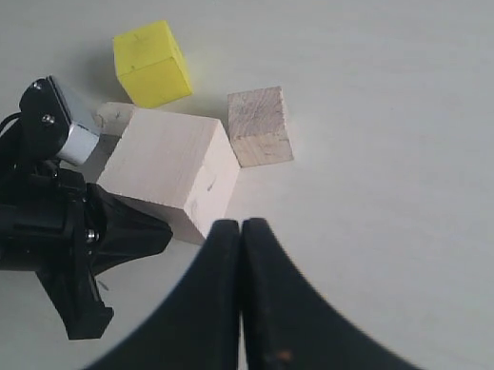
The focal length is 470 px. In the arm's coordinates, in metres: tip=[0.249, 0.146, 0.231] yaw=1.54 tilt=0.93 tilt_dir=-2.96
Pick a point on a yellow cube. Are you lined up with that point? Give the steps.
Yellow cube: pixel (148, 56)
Where the gripper would land if lowered straight down: (323, 355)
Offset right in the picture ≈ -0.144 m
Offset up in the picture ≈ 0.263 m
Picture right, in the arm's axes = (cos(yaw), sin(yaw)) = (cos(1.54), sin(1.54)) = (0.031, 1.000)
Picture up, in the arm's axes = (-sin(yaw), cos(yaw)) = (-1.000, 0.031)
Move = offset right × picture right + offset up × picture up = -0.144 × (0.031, 1.000) + 0.263 × (-1.000, 0.031) = (-0.267, -0.136) m
Target = tip + move = (0.249, 0.146) + (-0.267, -0.136) = (-0.018, 0.010) m
Length of the move = √((-0.267)² + (-0.136)²) = 0.300 m
Lined up (within 0.02 m)? 0.300 ≥ 0.02, so no
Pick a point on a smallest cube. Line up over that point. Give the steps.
Smallest cube: pixel (260, 142)
Where the gripper would land if lowered straight down: (323, 355)
Offset right in the picture ≈ -0.037 m
Offset up in the picture ≈ 0.163 m
Picture right, in the arm's axes = (cos(yaw), sin(yaw)) = (cos(1.54), sin(1.54)) = (0.031, 1.000)
Picture up, in the arm's axes = (-sin(yaw), cos(yaw)) = (-1.000, 0.031)
Move = offset right × picture right + offset up × picture up = -0.037 × (0.031, 1.000) + 0.163 × (-1.000, 0.031) = (-0.164, -0.032) m
Target = tip + move = (0.249, 0.146) + (-0.164, -0.032) = (0.085, 0.114) m
Length of the move = √((-0.164)² + (-0.032)²) = 0.167 m
Lined up before the move (within 0.02 m)? 0.167 ≥ 0.02, so no
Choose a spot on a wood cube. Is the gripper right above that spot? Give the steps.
Wood cube: pixel (173, 167)
Where the gripper would land if lowered straight down: (323, 355)
Offset right in the picture ≈ -0.096 m
Offset up in the picture ≈ 0.123 m
Picture right, in the arm's axes = (cos(yaw), sin(yaw)) = (cos(1.54), sin(1.54)) = (0.031, 1.000)
Picture up, in the arm's axes = (-sin(yaw), cos(yaw)) = (-1.000, 0.031)
Move = offset right × picture right + offset up × picture up = -0.096 × (0.031, 1.000) + 0.123 × (-1.000, 0.031) = (-0.126, -0.092) m
Target = tip + move = (0.249, 0.146) + (-0.126, -0.092) = (0.123, 0.054) m
Length of the move = √((-0.126)² + (-0.092)²) = 0.156 m
Lined up (within 0.02 m)? 0.156 ≥ 0.02, so no
